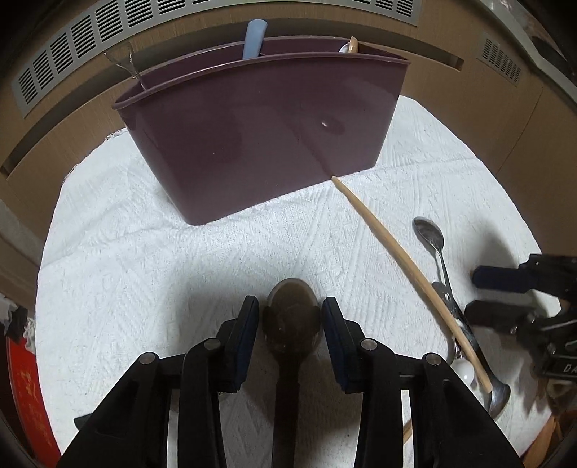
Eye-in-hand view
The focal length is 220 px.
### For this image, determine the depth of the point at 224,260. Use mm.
142 mm.

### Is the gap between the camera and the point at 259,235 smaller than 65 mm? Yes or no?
No.

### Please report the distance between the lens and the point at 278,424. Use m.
0.092 m.

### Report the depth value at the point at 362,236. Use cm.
15.1 cm.

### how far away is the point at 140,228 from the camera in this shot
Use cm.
15.4 cm.

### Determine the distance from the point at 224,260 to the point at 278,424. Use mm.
108 mm.

